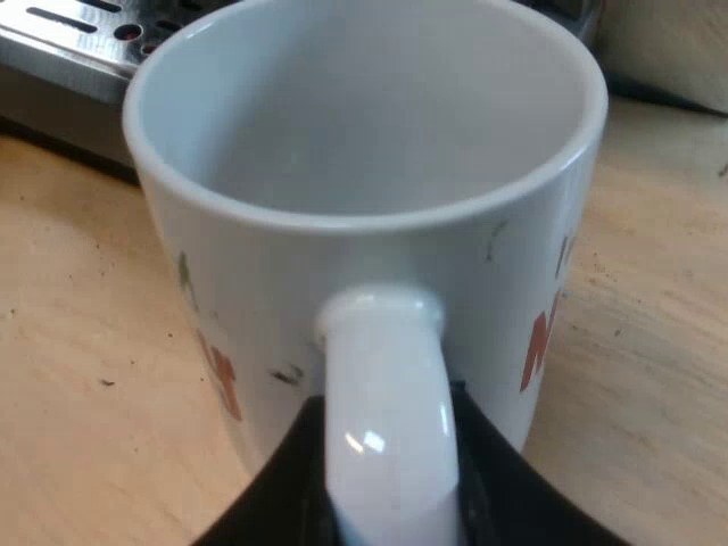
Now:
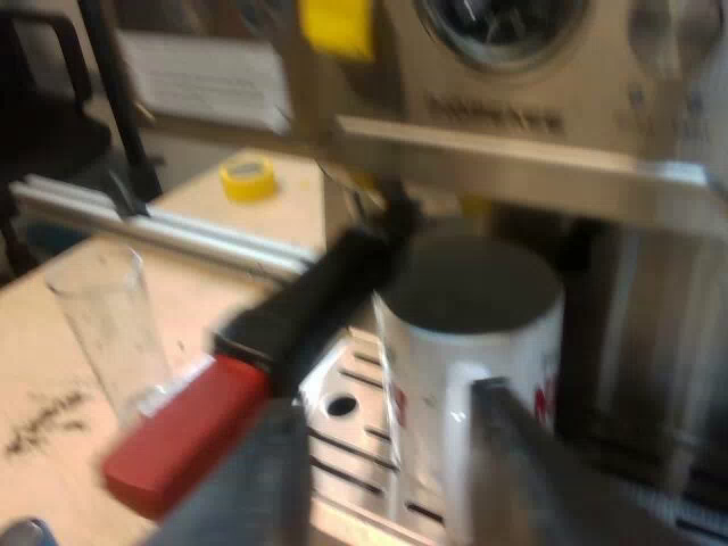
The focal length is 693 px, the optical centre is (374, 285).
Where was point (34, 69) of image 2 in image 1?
out of view
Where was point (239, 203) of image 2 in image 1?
out of view
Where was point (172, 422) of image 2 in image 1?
out of view
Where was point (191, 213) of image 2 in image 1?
out of view
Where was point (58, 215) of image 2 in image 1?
out of view
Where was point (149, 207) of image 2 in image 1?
out of view
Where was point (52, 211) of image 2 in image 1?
out of view
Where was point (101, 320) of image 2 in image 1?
out of view
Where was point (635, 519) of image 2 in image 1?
on the gripper
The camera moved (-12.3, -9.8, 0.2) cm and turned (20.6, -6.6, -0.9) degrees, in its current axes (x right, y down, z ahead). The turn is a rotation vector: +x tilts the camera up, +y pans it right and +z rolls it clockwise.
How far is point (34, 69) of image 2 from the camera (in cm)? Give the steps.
Match in image 1: out of view, so can't triangulate
Depth by eye ≈ 164.2 cm
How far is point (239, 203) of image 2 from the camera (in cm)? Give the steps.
Match in image 1: out of view, so can't triangulate
Depth by eye ≈ 74.5 cm
